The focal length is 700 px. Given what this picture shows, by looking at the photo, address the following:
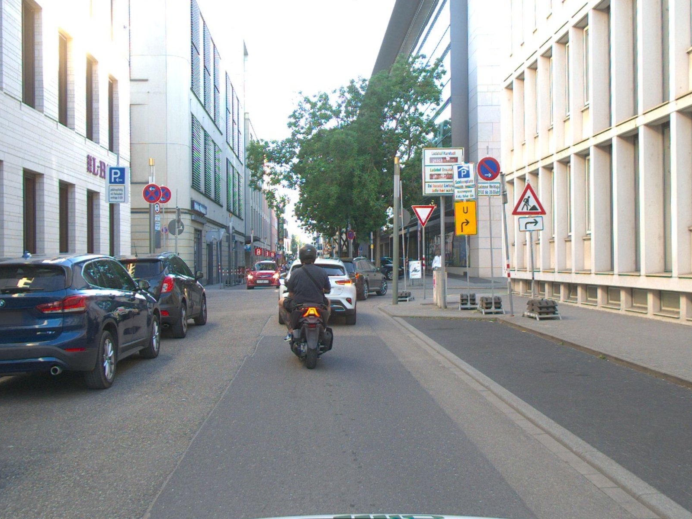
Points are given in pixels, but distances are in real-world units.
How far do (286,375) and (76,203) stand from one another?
1364cm

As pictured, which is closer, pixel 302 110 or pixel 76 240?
pixel 76 240

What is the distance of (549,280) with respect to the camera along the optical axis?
20990 mm

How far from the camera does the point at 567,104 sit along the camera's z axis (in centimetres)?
1964

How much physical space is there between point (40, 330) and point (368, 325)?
30.7 feet

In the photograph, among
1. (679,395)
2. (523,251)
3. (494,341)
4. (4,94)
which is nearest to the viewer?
(679,395)

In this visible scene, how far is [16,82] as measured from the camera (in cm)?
1625

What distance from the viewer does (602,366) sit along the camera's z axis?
9598 millimetres

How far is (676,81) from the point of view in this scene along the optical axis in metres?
13.2

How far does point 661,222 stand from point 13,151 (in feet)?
47.1

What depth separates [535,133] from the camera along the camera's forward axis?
22.3m

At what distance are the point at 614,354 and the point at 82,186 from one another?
16.4 meters

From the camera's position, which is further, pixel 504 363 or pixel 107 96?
pixel 107 96

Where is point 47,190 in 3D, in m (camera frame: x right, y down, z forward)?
(-7.74, -1.70, 18.20)

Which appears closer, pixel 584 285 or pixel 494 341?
pixel 494 341

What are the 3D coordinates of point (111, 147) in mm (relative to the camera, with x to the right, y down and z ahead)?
(-8423, -3829, 25143)

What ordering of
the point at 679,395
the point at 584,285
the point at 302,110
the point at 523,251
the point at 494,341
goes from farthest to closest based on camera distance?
the point at 302,110 > the point at 523,251 > the point at 584,285 > the point at 494,341 > the point at 679,395

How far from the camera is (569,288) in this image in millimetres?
19686

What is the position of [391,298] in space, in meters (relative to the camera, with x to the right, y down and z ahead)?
(1.68, 1.39, 25.95)

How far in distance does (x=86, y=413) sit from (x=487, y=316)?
11088 mm

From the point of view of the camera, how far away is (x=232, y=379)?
353 inches

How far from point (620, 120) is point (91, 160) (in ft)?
50.4

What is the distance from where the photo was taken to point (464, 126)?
45.5 meters
